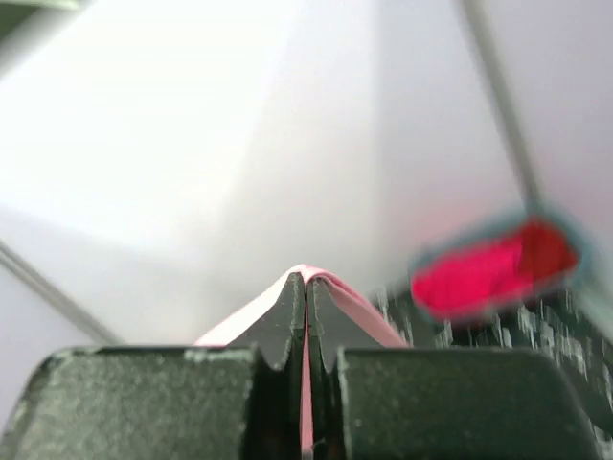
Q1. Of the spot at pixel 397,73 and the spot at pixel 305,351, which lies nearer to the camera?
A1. The spot at pixel 305,351

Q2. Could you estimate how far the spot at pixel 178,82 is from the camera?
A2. About 0.717 m

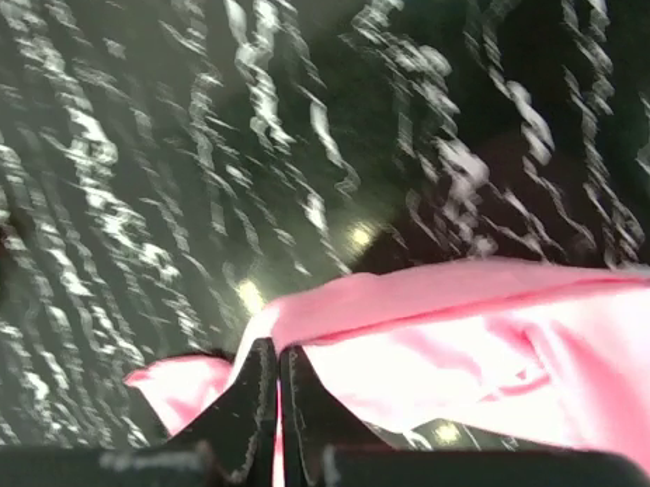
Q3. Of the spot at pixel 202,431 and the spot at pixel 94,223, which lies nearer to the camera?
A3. The spot at pixel 202,431

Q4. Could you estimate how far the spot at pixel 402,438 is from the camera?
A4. About 0.475 m

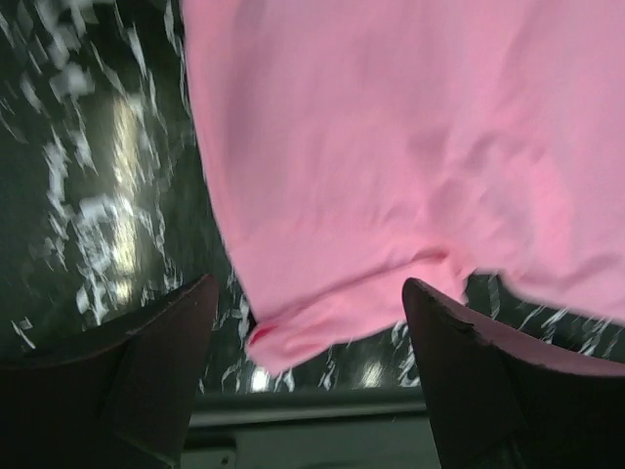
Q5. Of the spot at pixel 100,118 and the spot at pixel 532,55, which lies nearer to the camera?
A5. The spot at pixel 100,118

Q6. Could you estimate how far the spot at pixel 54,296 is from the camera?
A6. About 0.260 m

